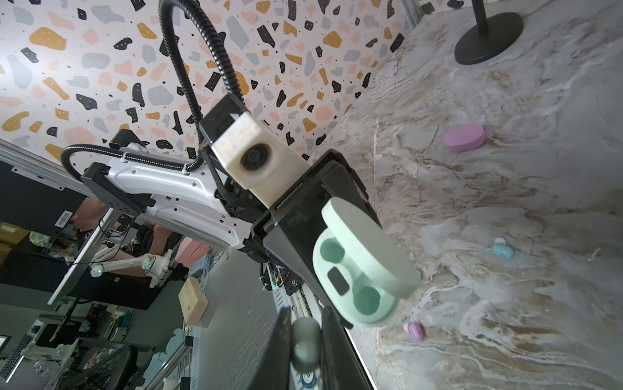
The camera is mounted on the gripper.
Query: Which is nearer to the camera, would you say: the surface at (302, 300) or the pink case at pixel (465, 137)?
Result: the pink case at pixel (465, 137)
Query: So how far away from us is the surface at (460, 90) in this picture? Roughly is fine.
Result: 46 centimetres
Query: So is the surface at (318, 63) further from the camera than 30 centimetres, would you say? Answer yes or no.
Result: yes
